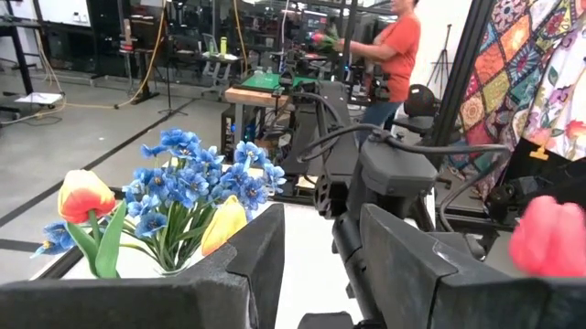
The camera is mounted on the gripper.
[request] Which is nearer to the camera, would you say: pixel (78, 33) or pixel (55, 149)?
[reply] pixel (55, 149)
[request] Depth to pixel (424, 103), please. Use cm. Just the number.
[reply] 299
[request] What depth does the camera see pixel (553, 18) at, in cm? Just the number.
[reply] 248
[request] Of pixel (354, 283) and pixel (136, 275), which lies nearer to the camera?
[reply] pixel (354, 283)
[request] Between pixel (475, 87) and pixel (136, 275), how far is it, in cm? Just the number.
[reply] 386
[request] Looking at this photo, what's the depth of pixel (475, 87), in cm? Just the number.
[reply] 338
